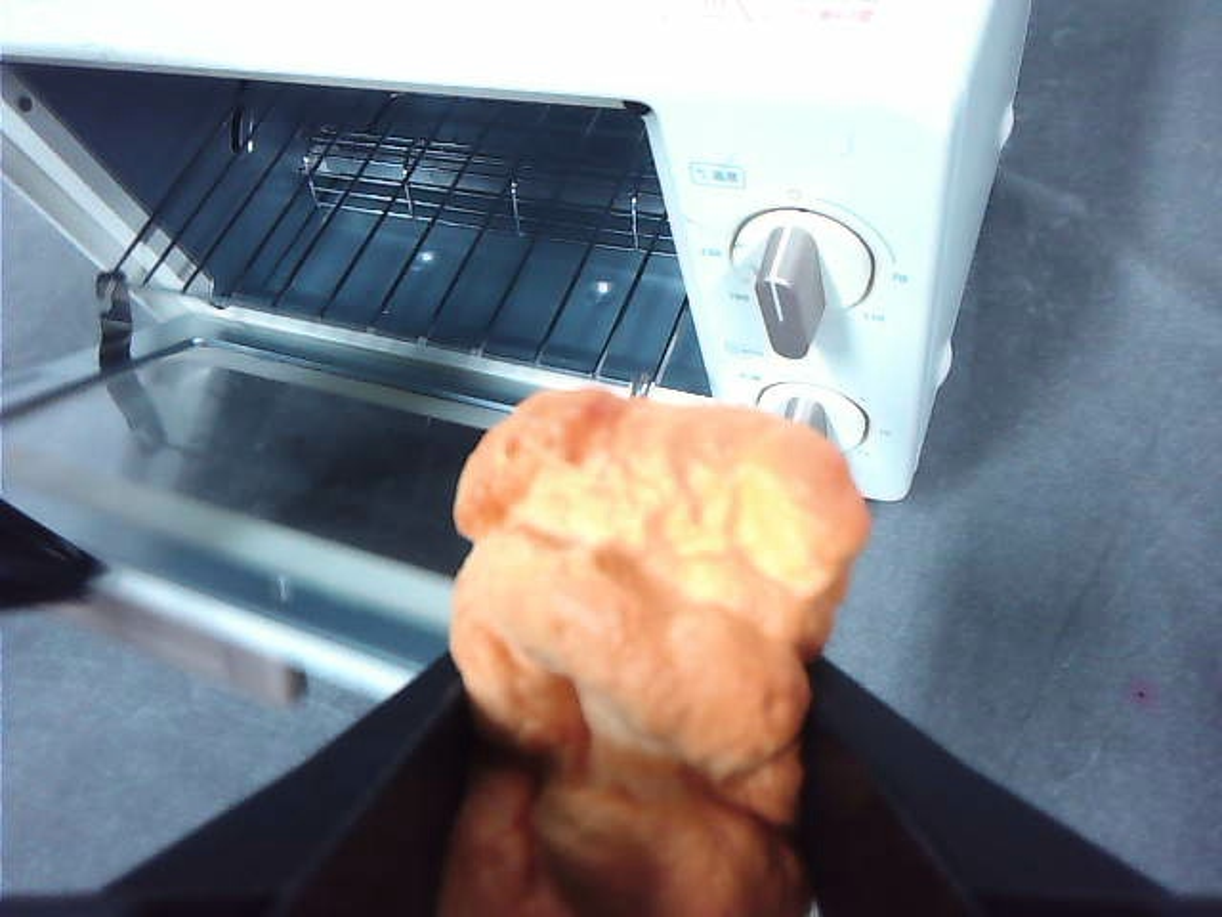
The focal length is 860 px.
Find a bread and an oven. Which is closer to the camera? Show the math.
Bread: pixel (661, 553), depth ≈ 9.6 cm
Oven: pixel (842, 115), depth ≈ 17.7 cm
Comparison: 9.6 < 17.7
Answer: bread
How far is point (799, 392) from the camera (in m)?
0.270
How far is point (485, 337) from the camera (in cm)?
42.5
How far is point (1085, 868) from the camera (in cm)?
6.8
